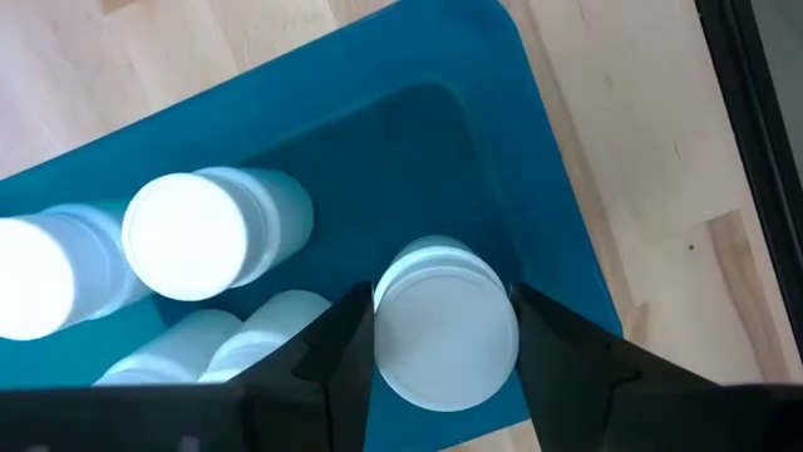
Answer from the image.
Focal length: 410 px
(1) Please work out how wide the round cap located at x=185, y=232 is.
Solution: 3.4 cm
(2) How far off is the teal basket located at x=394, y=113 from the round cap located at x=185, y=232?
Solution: 9.9 cm
